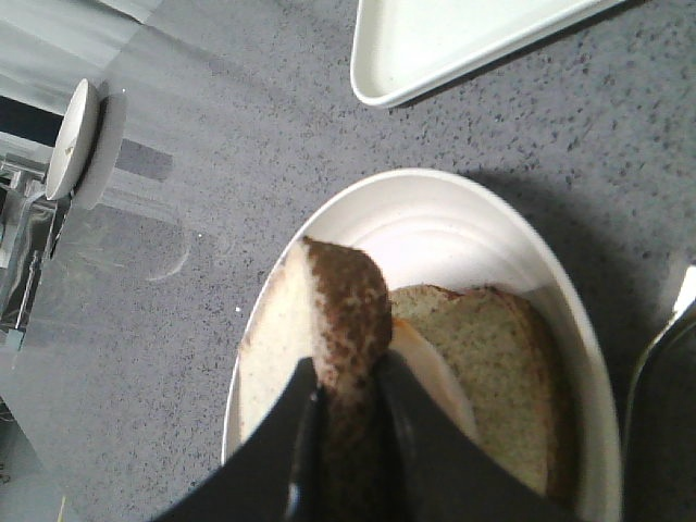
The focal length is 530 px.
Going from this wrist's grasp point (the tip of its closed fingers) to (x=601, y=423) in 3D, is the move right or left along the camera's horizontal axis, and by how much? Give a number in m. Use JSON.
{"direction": "right", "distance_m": 0.055}

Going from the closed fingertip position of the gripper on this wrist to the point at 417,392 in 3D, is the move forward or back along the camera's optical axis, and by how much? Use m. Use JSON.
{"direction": "back", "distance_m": 0.023}

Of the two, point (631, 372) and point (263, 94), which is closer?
point (631, 372)

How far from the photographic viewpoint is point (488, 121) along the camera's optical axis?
209 millimetres

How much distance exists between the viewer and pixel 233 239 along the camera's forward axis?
35.2cm

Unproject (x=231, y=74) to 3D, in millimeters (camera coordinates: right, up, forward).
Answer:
(-92, 141, 437)

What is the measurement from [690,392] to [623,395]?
0.64 inches

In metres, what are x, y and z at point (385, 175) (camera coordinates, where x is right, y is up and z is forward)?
(0.016, 0.028, 0.206)

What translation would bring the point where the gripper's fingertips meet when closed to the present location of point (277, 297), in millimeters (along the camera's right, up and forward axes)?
(-20, 19, 20)

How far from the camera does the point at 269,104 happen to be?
365 millimetres

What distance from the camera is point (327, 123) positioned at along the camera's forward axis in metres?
0.299

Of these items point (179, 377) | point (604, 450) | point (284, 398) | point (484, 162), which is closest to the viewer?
point (284, 398)

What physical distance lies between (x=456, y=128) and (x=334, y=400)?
15.5 cm

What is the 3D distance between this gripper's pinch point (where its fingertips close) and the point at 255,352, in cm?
5.8

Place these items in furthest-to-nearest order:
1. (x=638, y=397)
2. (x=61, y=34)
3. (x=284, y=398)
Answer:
(x=61, y=34) > (x=638, y=397) > (x=284, y=398)

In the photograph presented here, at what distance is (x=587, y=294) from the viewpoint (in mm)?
161

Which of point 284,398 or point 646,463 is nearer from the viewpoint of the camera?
point 284,398

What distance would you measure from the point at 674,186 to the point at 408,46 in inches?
5.91

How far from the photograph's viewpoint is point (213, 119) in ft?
1.460

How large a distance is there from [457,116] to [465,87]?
1.3 centimetres

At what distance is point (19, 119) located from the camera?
115.4cm

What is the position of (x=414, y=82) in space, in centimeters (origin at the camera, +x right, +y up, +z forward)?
(3.0, 7.2, 23.3)

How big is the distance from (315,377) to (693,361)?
0.098m

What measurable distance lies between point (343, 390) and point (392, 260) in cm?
12.9

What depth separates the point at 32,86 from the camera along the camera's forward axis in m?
1.120

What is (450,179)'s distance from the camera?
17.5cm
